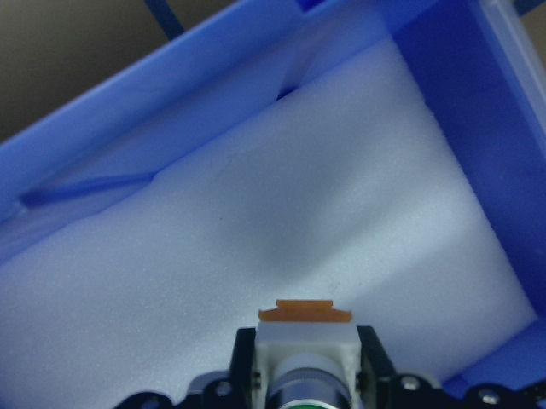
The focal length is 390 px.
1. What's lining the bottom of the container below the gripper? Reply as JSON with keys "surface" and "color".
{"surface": "foam-like sheet", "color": "white"}
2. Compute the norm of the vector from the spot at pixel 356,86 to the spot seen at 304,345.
It comes to 14.4 cm.
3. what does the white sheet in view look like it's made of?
Soft foam, by the look of it
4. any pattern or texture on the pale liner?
It's plain with a fine, slightly grainy texture and no printed pattern.
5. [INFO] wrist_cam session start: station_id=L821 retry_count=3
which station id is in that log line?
The station id in the log is L821.
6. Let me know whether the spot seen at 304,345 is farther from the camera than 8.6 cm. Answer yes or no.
Yes.
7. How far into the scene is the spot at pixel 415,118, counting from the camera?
That's 22.0 cm.
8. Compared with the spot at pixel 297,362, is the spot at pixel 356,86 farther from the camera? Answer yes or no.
Yes.
